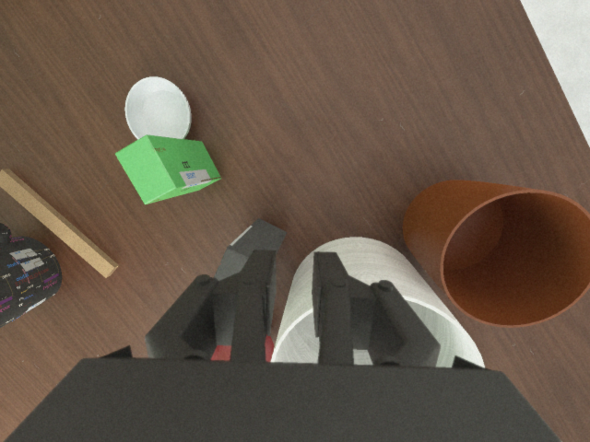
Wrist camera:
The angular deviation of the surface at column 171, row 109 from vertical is 90 degrees.
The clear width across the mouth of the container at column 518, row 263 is 8.7cm.
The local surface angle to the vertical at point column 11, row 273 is 3 degrees.
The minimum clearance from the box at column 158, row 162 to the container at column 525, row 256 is 18.0cm.
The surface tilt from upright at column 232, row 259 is 90 degrees.
